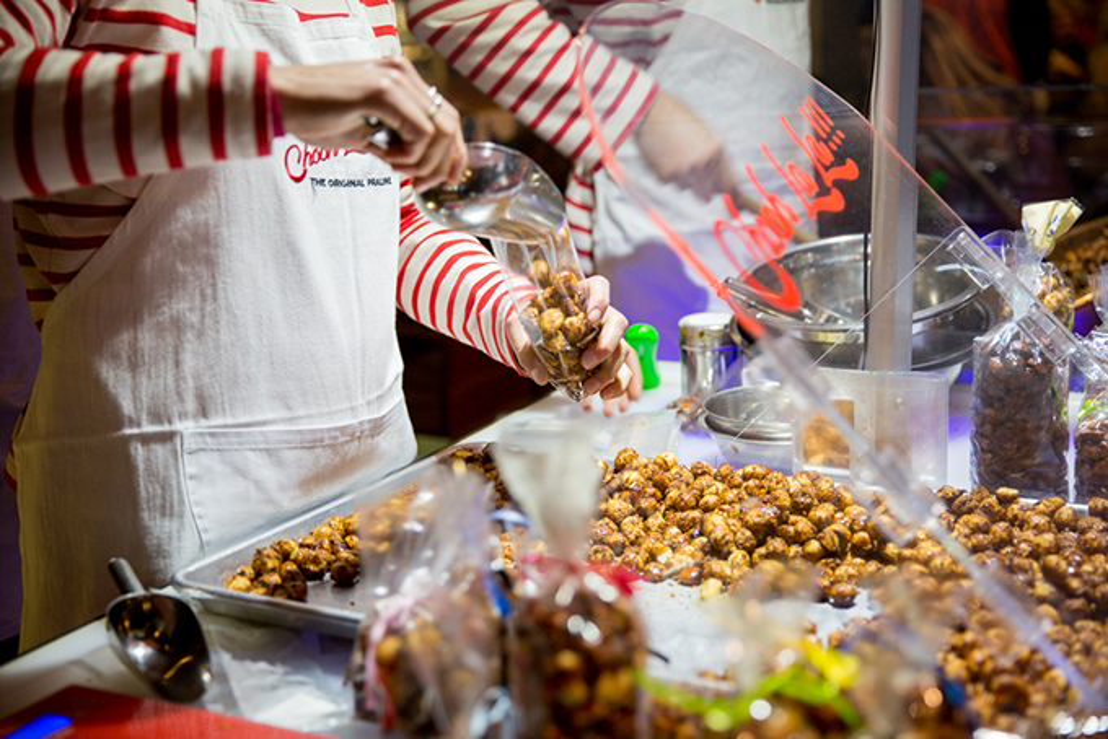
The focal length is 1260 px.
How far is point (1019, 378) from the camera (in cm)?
158.4
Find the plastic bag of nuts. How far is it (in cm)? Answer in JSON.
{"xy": [1019, 415], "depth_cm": 158.8}
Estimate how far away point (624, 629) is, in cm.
99.7
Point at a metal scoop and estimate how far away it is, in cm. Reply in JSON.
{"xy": [499, 197], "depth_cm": 137.6}
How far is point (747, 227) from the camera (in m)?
1.329
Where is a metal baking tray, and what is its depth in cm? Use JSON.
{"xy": [320, 594], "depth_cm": 139.8}
